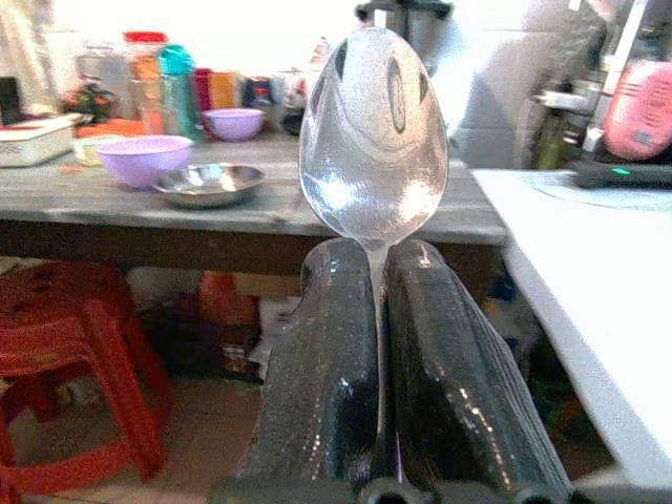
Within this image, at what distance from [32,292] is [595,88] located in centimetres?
113.8

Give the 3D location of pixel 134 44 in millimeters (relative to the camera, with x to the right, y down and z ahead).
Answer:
(-475, -478, 1010)

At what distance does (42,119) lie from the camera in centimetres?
87.6

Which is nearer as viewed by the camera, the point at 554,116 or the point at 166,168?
the point at 166,168

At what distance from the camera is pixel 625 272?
15.51 inches

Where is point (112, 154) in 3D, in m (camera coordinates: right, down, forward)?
(-0.307, -0.126, 0.589)

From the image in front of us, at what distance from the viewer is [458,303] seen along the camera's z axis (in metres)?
0.068

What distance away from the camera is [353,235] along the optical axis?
113mm

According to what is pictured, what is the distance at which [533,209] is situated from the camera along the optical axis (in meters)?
0.560

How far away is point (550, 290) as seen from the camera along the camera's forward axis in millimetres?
376

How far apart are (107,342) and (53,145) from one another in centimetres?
39.2

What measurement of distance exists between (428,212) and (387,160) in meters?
0.018

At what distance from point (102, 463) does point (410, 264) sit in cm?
101.8

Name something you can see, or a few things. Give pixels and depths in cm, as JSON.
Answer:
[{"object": "metal spoon", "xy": [375, 142], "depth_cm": 11.4}]

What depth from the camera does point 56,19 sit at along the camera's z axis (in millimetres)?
1099

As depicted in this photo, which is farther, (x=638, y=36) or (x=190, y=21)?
(x=190, y=21)

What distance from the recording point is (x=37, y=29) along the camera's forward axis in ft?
3.652

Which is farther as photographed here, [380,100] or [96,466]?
[96,466]
